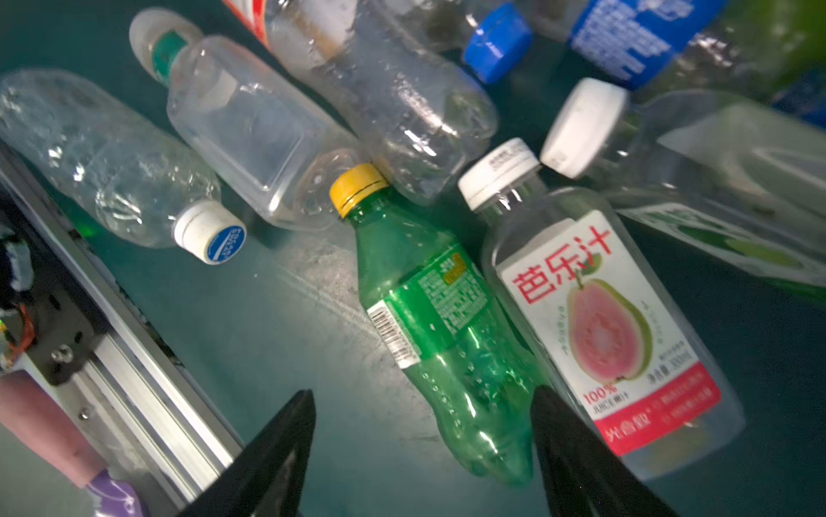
Locate a green bottle with one point. It may not be in the frame, in which case answer "can't see it".
<446, 322>
Hey, is the guava-label bottle at <594, 322> within 50mm of your fingertips right now? True or false? It may not be in the frame, in which case answer "can't see it".
false
